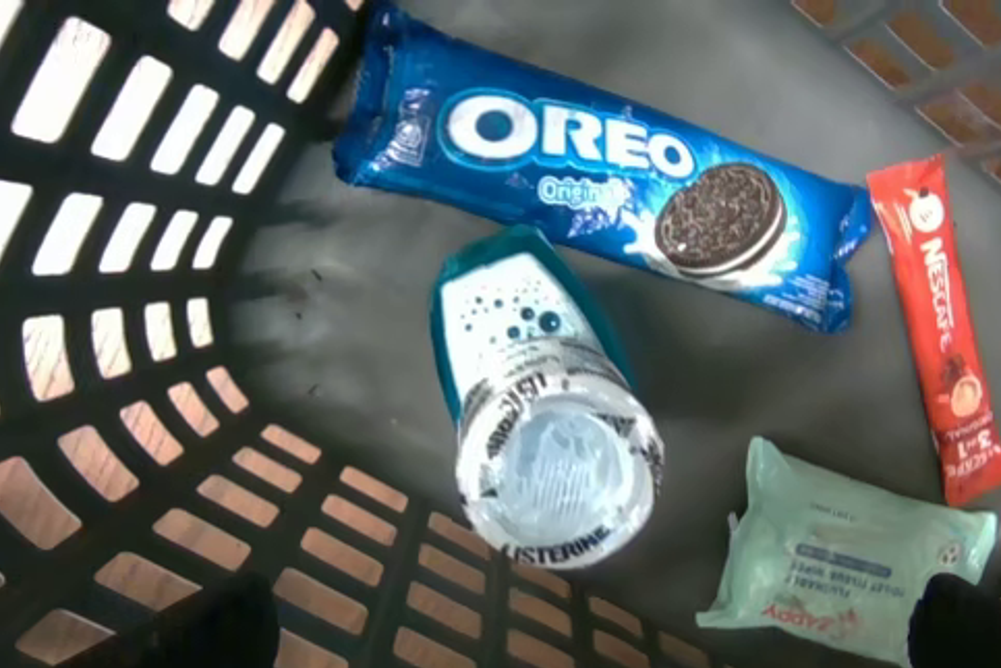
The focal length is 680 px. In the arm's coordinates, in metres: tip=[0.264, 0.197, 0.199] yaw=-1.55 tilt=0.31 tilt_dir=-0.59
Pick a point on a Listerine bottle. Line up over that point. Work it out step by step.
Listerine bottle: at (541, 449)
Spot straight below the gripper: (571, 581)
Gap right in the image ≈ -0.005 m
Gap up in the image ≈ 0.021 m
Image right, in the arm's axes = (cos(yaw), sin(yaw)) = (cos(-1.55), sin(-1.55)) = (0.021, -1.000)
Image up, in the arm's axes = (-sin(yaw), cos(yaw)) = (1.000, 0.021)
Move = gap right × image right + gap up × image up = -0.005 × (0.021, -1.000) + 0.021 × (1.000, 0.021) = (0.021, 0.005) m
New position = tip + move = (0.264, 0.197) + (0.021, 0.005) = (0.285, 0.202) m
Distance to move = √(0.021² + 0.005²) = 0.022 m
Lined up already (within 0.02 m)? 0.022 ≥ 0.02, so no
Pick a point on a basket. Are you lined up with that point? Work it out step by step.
Basket: at (316, 312)
Spot straight below the gripper: (571, 581)
Gap right in the image ≈ -0.071 m
Gap up in the image ≈ 0.022 m
Image right, in the arm's axes = (cos(yaw), sin(yaw)) = (cos(-1.55), sin(-1.55)) = (0.021, -1.000)
Image up, in the arm's axes = (-sin(yaw), cos(yaw)) = (1.000, 0.021)
Move = gap right × image right + gap up × image up = -0.071 × (0.021, -1.000) + 0.022 × (1.000, 0.021) = (0.021, 0.071) m
New position = tip + move = (0.264, 0.197) + (0.021, 0.071) = (0.285, 0.268) m
Distance to move = √(0.021² + 0.071²) = 0.074 m
Lined up (within 0.02 m)? 0.074 ≥ 0.02, so no
